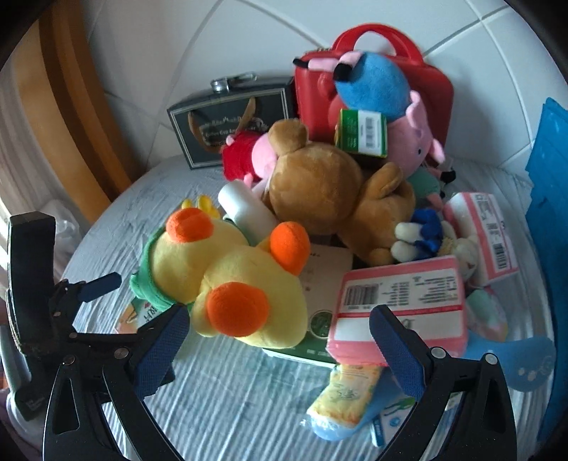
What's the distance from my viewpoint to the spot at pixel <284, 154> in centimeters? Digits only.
20.4
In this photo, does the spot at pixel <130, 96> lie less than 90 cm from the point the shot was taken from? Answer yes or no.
yes
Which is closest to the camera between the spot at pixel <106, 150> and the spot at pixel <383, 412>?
spot at pixel <383, 412>
